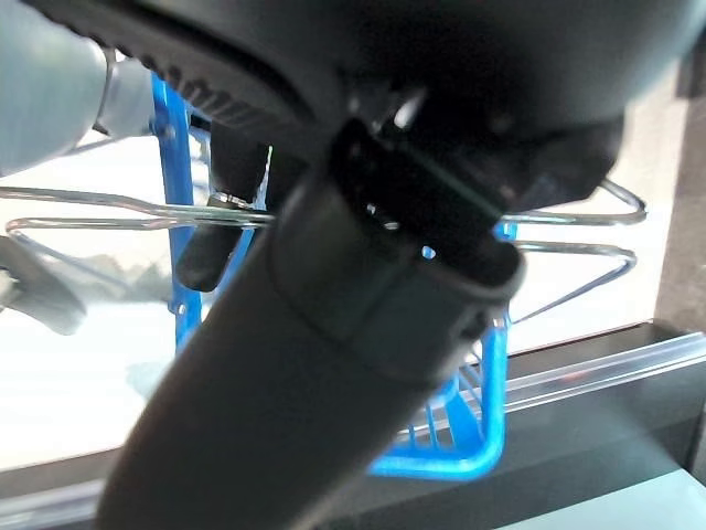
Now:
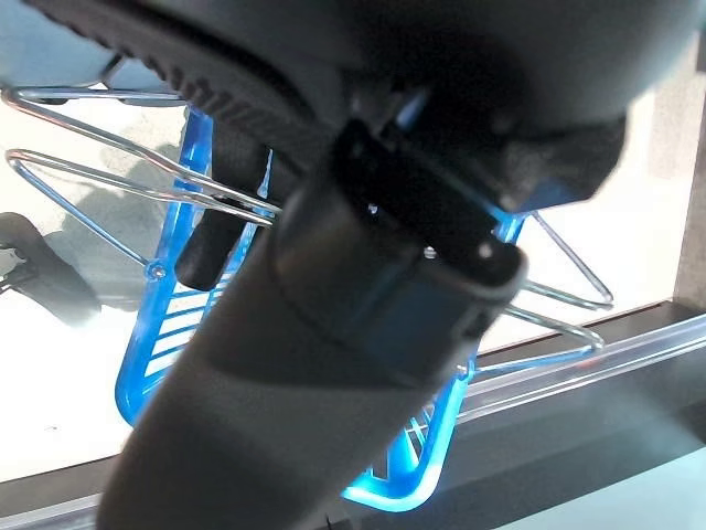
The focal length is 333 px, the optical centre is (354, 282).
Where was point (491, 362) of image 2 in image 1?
hidden
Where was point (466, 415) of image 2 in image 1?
hidden
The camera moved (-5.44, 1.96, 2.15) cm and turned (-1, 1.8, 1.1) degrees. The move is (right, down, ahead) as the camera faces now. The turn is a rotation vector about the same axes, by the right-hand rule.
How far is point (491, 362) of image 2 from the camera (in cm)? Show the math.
In image 1: hidden, so can't triangulate
Depth by eye ~ 60.2 cm
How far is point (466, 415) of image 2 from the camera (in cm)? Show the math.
In image 1: hidden, so can't triangulate
Depth by eye ~ 49.5 cm
